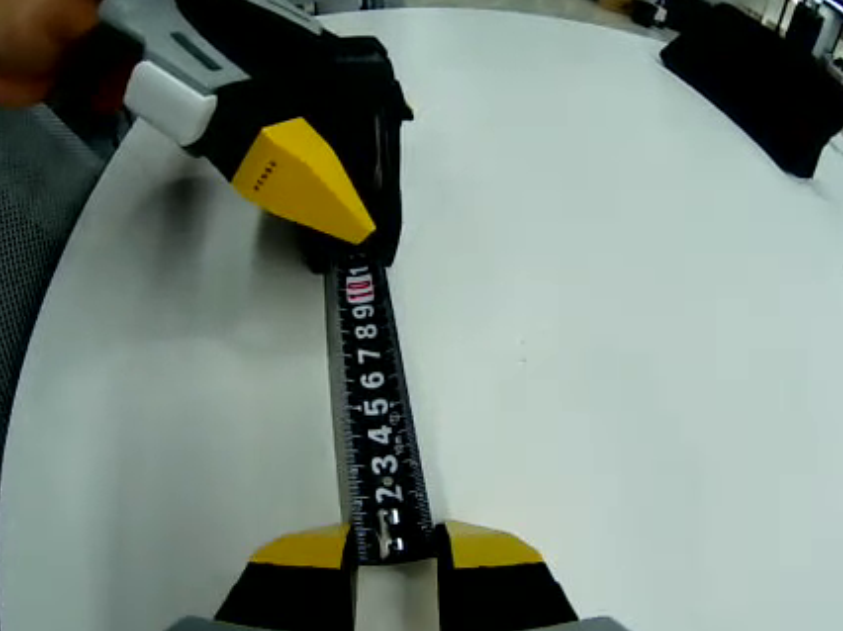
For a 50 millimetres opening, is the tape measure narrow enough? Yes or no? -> Yes.
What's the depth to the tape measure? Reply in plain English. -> That's 125 millimetres.
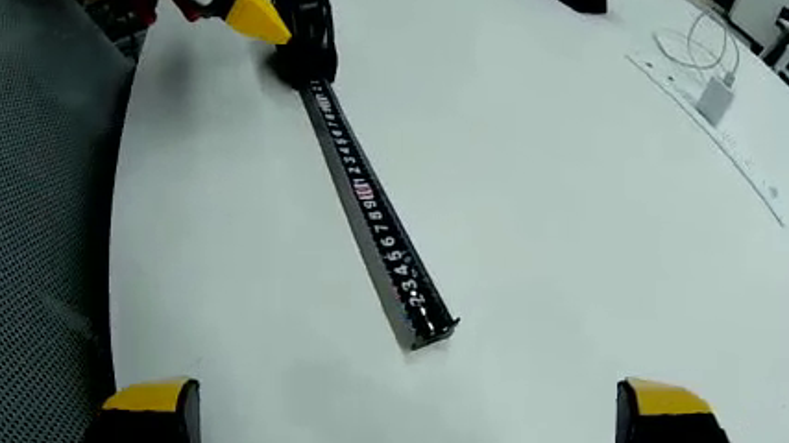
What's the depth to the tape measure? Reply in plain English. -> That's 196 millimetres.
